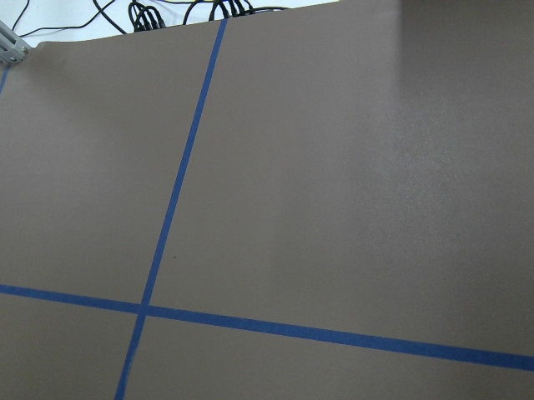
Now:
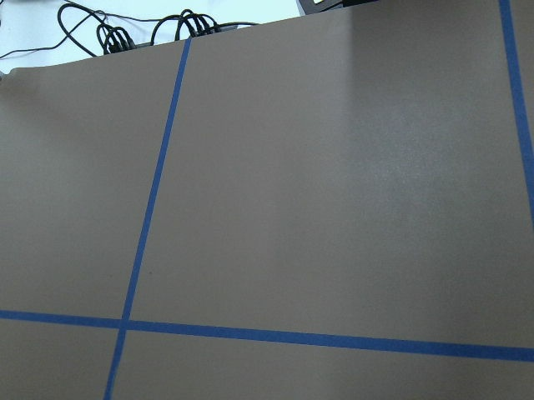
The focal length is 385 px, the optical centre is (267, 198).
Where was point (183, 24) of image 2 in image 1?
[218, 6]
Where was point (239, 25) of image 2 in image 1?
[274, 9]
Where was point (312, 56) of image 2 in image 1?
[356, 41]
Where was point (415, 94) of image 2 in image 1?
[468, 85]
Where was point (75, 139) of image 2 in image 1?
[101, 116]
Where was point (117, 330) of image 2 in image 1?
[136, 315]
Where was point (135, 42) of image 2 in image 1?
[166, 24]
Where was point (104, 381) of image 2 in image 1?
[120, 368]
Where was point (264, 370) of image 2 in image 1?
[293, 368]
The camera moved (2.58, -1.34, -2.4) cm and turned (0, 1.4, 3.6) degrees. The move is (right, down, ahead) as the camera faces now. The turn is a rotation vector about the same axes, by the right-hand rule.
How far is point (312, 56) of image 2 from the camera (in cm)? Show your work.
Same point in image 1: (356, 41)
Lens distortion: small
Without the rotation = (356, 41) rotated by (0, -1.4, -3.6) degrees = (336, 37)
Shift in x = 336 − 312 = 24 px
Pixels from centre = 336 − 267 = 69 px
Depth = (focal length × move right − pixels from centre × move ahead) / shift = (385 × 2.58 − 69 × (-2.4)) / 24 = (993.3 − (-165.6)) / 24 = 1158.9 / 24 = 48.3 cm
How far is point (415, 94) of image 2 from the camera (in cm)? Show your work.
Same point in image 1: (468, 85)
Lens distortion: small
Without the rotation = (468, 85) rotated by (0, -1.4, -3.6) degrees = (449, 74)
Shift in x = 449 − 415 = 34 px
Pixels from centre = 449 − 267 = 182 px
Depth = (focal length × move right − pixels from centre × move ahead) / shift = (385 × 2.58 − 182 × (-2.4)) / 34 = (993.3 − (-436.8)) / 34 = 1430.1 / 34 = 42.1 cm
